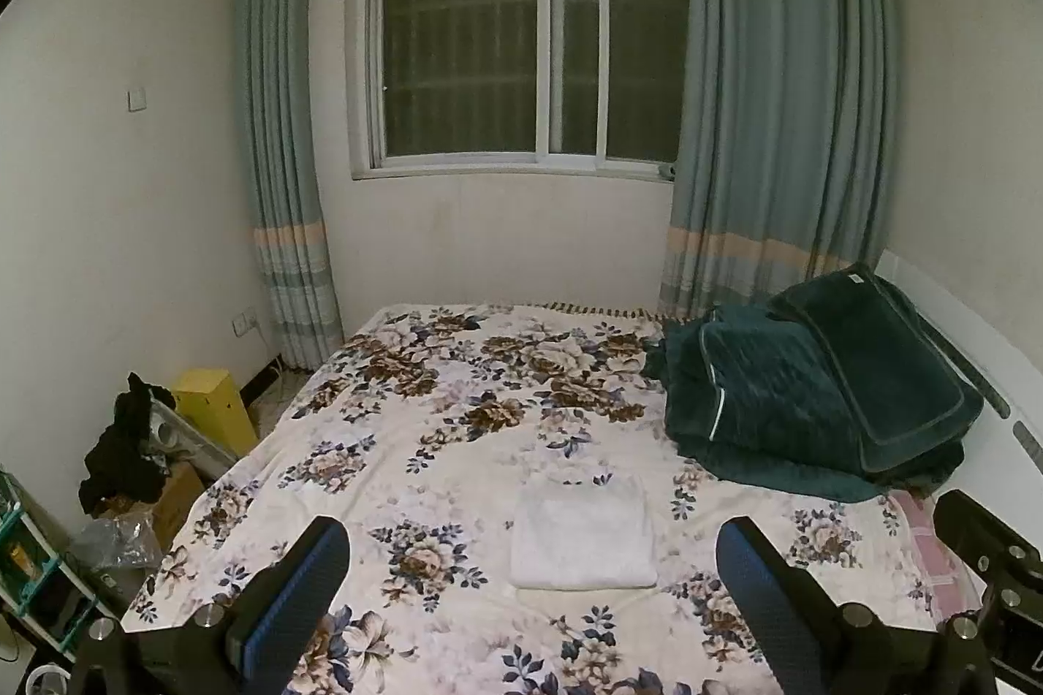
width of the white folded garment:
0.26 m
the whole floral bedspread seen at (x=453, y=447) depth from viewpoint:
0.95 m
